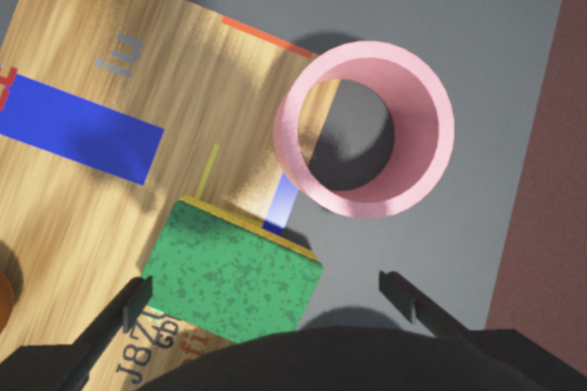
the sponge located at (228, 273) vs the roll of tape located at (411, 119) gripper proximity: the sponge
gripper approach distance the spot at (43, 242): 6.3 centimeters
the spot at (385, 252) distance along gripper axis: 6.7 centimeters
